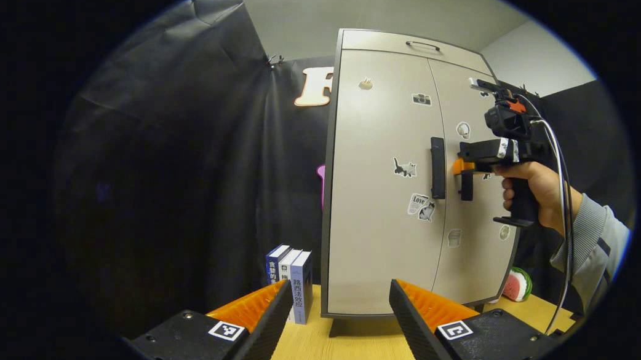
**how far the spot at x=264, y=88 from the spot at x=290, y=141
A) 1967 mm
B) 641 mm
C) 366 mm
D) 1123 mm**
C

**How far away from the viewer does the beige double-door shoe cabinet located at x=378, y=175 sit?
A) 601 mm
B) 377 mm**
B

**Please report the distance between the lens and the spot at x=291, y=74.
A) 943 mm
B) 2010 mm**
A

**Compared to the spot at x=363, y=246, how much farther from the lens is the spot at x=290, y=141?
A) 299 mm
B) 562 mm
C) 1056 mm**
B

**Is it the case that the spot at x=264, y=88 lies farther from the camera than the spot at x=460, y=69?
A) Yes
B) No**
A

**Out of the spot at x=192, y=224 and the spot at x=449, y=293, which is closer in?
A) the spot at x=449, y=293
B) the spot at x=192, y=224**
A

